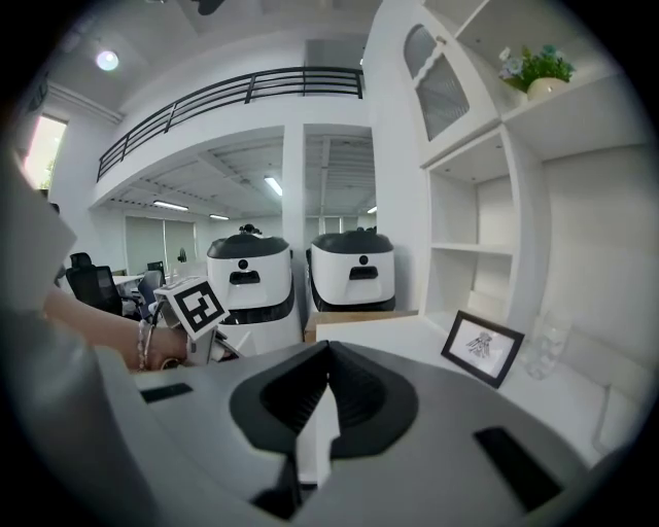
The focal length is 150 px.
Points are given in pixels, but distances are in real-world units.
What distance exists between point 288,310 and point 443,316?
2.677 feet

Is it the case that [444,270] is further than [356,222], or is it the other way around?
[356,222]

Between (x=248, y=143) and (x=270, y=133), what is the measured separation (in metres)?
0.77

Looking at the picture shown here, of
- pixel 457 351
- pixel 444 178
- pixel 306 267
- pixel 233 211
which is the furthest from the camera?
pixel 233 211

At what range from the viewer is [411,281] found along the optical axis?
38.12 inches

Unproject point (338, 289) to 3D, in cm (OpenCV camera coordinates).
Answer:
(3.5, 14.0, 83.5)

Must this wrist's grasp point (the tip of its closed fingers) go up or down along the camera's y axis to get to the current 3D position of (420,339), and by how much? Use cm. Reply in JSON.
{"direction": "down", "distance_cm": 15.0}

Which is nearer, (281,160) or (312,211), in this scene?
(281,160)

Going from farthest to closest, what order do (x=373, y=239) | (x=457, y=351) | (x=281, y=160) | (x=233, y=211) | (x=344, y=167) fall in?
(x=233, y=211), (x=344, y=167), (x=281, y=160), (x=373, y=239), (x=457, y=351)

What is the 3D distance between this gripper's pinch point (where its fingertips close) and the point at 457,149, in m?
0.49

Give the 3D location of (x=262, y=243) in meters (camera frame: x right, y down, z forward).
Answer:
(-0.394, -0.117, 0.823)

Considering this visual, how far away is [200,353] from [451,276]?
0.66m

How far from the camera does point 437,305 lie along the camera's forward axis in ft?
1.51

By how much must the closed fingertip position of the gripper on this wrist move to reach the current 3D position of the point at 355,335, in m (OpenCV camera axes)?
(0.075, 0.147, 0.304)

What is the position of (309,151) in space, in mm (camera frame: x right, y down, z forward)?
(-382, -1923, 2281)

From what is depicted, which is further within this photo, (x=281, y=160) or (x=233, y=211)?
(x=233, y=211)

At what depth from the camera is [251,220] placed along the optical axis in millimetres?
5220

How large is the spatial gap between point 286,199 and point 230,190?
10.639 feet

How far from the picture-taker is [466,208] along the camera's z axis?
16.74 inches

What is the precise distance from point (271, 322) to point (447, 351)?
0.86 metres

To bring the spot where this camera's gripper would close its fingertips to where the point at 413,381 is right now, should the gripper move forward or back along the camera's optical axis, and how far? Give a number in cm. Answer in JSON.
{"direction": "back", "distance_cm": 5.2}

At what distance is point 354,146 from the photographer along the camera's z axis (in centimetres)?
219.7

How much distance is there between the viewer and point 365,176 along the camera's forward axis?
3.31 meters

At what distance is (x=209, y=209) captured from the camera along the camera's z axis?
14.373 ft

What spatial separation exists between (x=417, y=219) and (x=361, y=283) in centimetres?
53.0

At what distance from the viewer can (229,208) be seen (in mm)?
4781

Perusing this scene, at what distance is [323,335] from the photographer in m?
0.41
